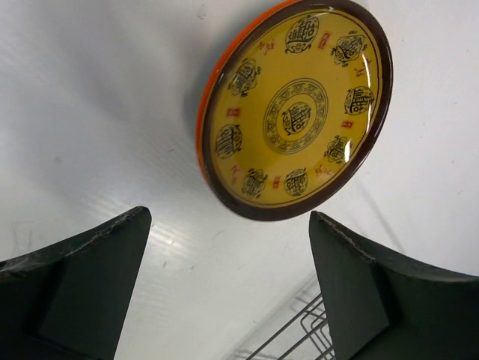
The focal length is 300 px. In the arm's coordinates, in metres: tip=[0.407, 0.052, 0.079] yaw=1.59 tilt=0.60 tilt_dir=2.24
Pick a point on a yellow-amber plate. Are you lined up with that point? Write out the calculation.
Yellow-amber plate: at (293, 109)
Going straight down, the gripper lands at: (184, 162)
Offset right in the image ≈ 0.075 m
Offset up in the image ≈ 0.032 m
Image right, in the arm's axes = (cos(yaw), sin(yaw)) = (cos(1.59), sin(1.59)) = (-0.019, 1.000)
Image up, in the arm's axes = (-sin(yaw), cos(yaw)) = (-1.000, -0.019)
Move = offset right · image right + offset up · image up = 0.075 · (-0.019, 1.000) + 0.032 · (-1.000, -0.019) = (-0.033, 0.074) m
Target = tip + move = (0.407, 0.052) + (-0.033, 0.074) = (0.374, 0.126) m
Distance to move = √((-0.033)² + 0.074²) = 0.081 m
Lined up (within 0.02 m)? 0.081 ≥ 0.02, so no
